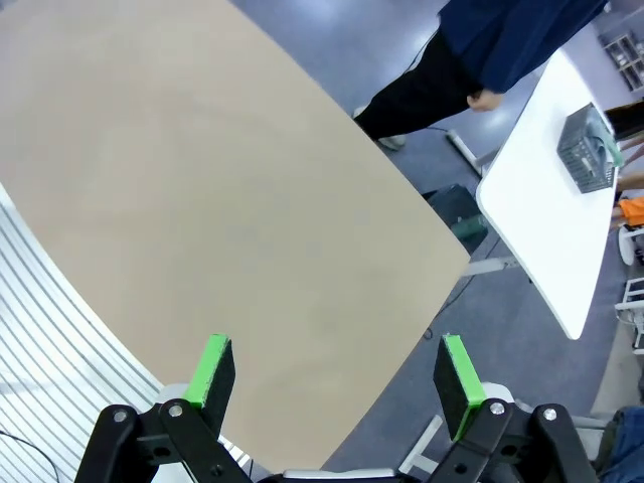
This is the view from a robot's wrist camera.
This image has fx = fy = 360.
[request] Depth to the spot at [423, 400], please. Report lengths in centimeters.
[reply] 166.7
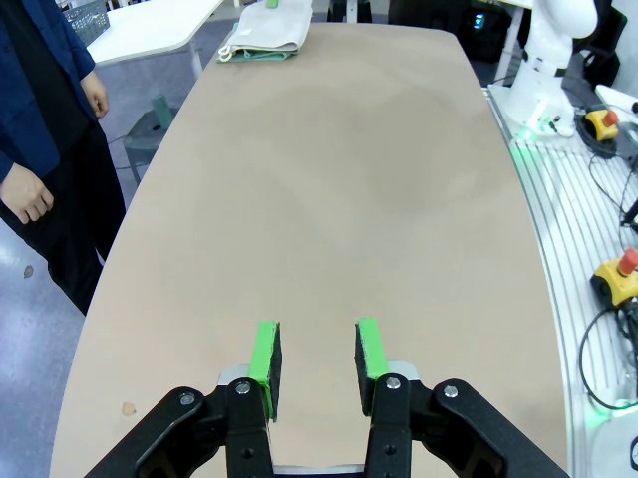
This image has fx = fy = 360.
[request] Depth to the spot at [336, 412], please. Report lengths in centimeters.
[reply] 33.9
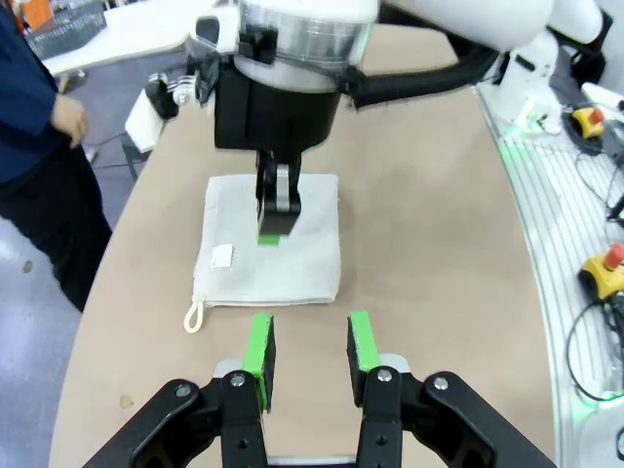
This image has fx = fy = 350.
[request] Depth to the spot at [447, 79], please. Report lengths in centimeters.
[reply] 19.7
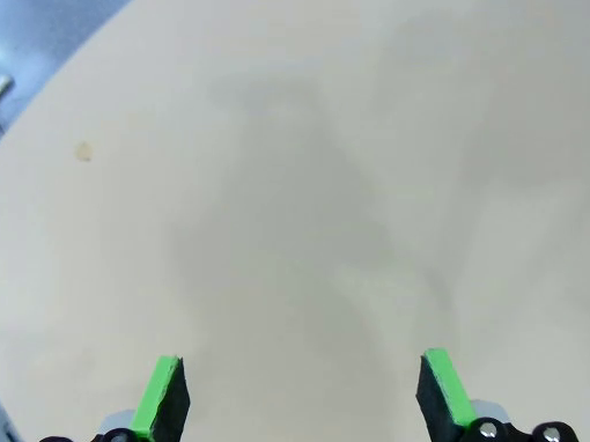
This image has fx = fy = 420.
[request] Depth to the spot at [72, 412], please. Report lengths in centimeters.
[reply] 32.0
